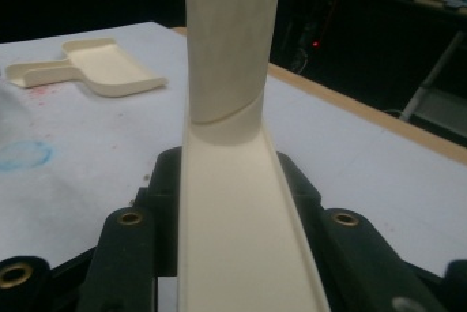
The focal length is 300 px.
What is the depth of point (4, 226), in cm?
22.2
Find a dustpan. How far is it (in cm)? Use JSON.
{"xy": [98, 64], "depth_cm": 45.5}
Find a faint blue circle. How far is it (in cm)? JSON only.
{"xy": [26, 154], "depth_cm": 28.5}
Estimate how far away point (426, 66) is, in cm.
133.6
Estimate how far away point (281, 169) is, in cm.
8.7
